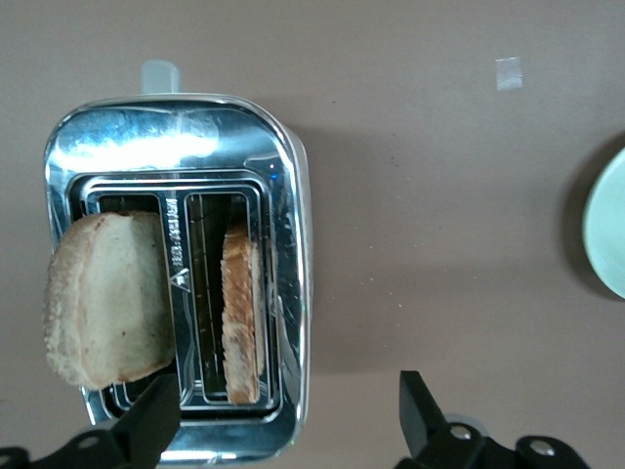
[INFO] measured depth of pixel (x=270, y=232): 9in.
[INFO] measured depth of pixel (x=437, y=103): 15in.
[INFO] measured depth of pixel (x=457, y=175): 16in.
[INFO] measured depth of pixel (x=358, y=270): 16in.
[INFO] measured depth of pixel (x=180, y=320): 9in.
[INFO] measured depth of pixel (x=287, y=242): 9in.
